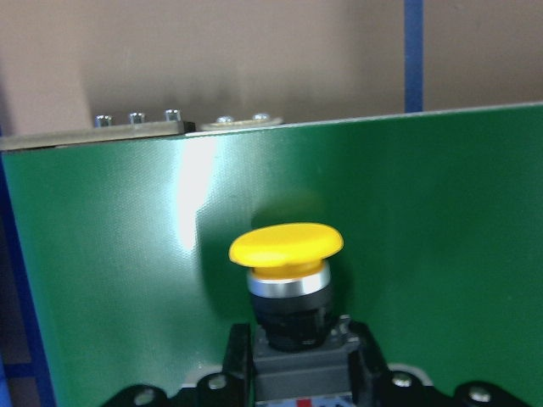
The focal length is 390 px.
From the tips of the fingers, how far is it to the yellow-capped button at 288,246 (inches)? about 2 in
